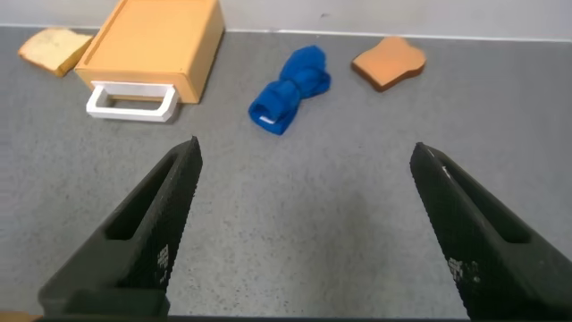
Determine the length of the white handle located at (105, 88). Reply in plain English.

In real life, the white handle located at (105, 88) is about 15.1cm long.

